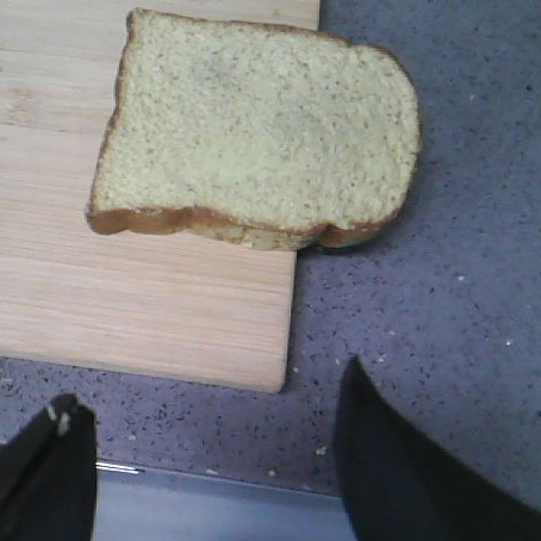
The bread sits 26.6 cm from the camera.
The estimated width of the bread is 13.9 cm.
